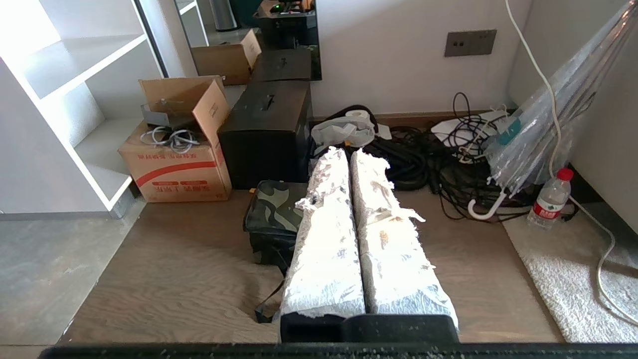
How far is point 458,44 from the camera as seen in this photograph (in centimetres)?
121.6

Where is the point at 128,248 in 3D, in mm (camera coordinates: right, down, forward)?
(-613, 216, 1018)

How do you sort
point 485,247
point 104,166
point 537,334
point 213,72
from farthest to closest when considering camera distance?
point 213,72
point 104,166
point 485,247
point 537,334

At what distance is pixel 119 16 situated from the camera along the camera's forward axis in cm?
114.8

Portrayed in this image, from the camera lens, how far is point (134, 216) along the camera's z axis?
3.687 feet

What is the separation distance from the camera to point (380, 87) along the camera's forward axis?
1.342m

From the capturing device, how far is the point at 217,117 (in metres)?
1.068

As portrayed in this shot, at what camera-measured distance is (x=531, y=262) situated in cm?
87.1

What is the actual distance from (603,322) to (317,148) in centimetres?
95.8

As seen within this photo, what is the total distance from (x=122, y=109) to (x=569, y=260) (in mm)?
1743

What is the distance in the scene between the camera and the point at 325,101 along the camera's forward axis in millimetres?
1392

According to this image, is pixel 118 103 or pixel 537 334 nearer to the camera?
pixel 537 334

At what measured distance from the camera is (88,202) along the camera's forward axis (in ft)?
3.186

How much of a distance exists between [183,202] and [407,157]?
0.838 m

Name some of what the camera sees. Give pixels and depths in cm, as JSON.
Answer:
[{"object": "pale rug", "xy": [573, 279], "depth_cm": 82.7}]

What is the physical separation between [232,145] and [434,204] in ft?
2.290

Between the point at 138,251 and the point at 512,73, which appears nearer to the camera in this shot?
the point at 138,251

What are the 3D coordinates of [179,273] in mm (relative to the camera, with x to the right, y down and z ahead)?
(-411, 270, 932)
